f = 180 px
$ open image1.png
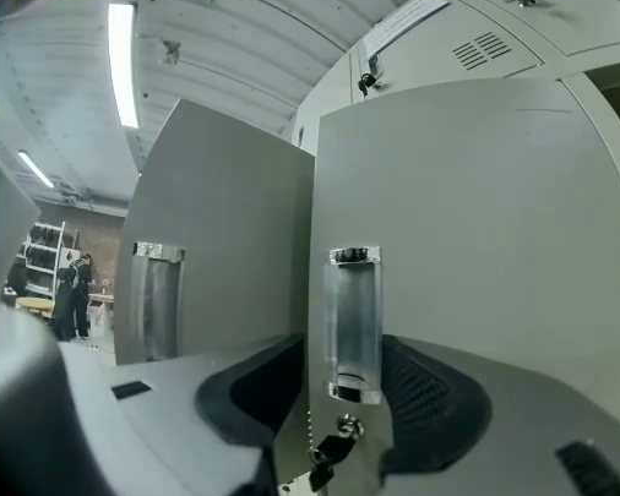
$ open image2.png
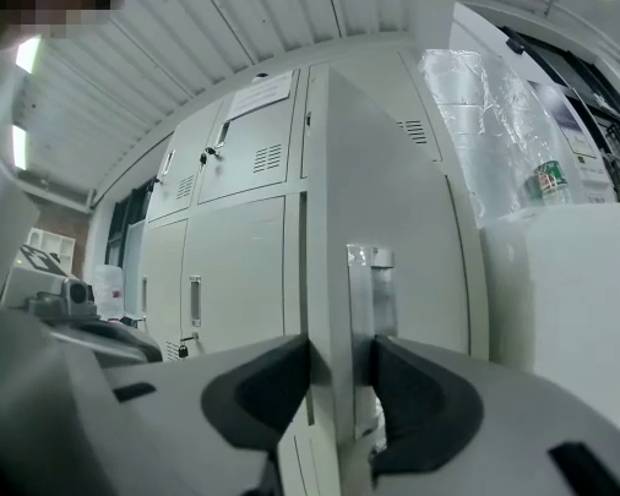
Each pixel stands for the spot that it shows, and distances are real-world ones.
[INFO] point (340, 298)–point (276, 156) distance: 14.7 in.
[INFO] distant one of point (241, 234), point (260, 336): Point (241, 234).
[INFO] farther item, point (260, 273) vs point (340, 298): Point (260, 273).
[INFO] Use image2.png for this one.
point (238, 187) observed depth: 15.8 in.
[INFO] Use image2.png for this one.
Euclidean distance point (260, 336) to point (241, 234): 7.7 in.
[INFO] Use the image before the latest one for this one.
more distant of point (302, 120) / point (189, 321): Point (302, 120).
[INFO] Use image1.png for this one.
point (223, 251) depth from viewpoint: 6.3 in.
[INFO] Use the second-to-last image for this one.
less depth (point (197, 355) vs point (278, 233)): Point (197, 355).
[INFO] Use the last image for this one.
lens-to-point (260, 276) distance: 13.1 in.
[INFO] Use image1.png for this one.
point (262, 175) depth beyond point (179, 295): 2.3 in.
